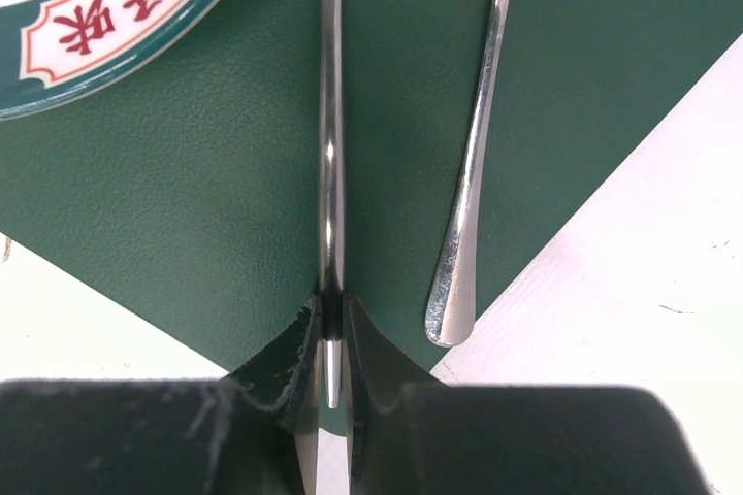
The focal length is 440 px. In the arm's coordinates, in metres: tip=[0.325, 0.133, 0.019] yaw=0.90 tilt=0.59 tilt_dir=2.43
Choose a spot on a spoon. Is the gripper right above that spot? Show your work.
Spoon: pixel (464, 237)
Where the gripper would land: (326, 295)
Error right in the image ≈ 0.045 m
Error up in the image ≈ 0.020 m
Image right, in the arm's axes = (cos(yaw), sin(yaw)) = (cos(0.90), sin(0.90)) = (0.622, 0.783)
Image up, in the arm's axes = (-sin(yaw), cos(yaw)) = (-0.783, 0.622)
Move = error right × image right + error up × image up = 0.045 × (0.622, 0.783) + 0.020 × (-0.783, 0.622) = (0.012, 0.048) m
New position = tip + move = (0.325, 0.133) + (0.012, 0.048) = (0.337, 0.181) m
Distance to move = √(0.012² + 0.048²) = 0.049 m
Lined up (within 0.02 m)? 0.049 ≥ 0.02, so no
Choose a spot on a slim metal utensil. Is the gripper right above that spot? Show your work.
Slim metal utensil: pixel (329, 186)
Where the gripper would land: (326, 295)
Error right in the image ≈ 0.002 m
Error up in the image ≈ 0.038 m
Image right, in the arm's axes = (cos(yaw), sin(yaw)) = (cos(0.90), sin(0.90)) = (0.622, 0.783)
Image up, in the arm's axes = (-sin(yaw), cos(yaw)) = (-0.783, 0.622)
Move = error right × image right + error up × image up = 0.002 × (0.622, 0.783) + 0.038 × (-0.783, 0.622) = (-0.029, 0.025) m
New position = tip + move = (0.325, 0.133) + (-0.029, 0.025) = (0.296, 0.158) m
Distance to move = √((-0.029)² + 0.025²) = 0.038 m
Lined up (within 0.02 m)? 0.038 ≥ 0.02, so no
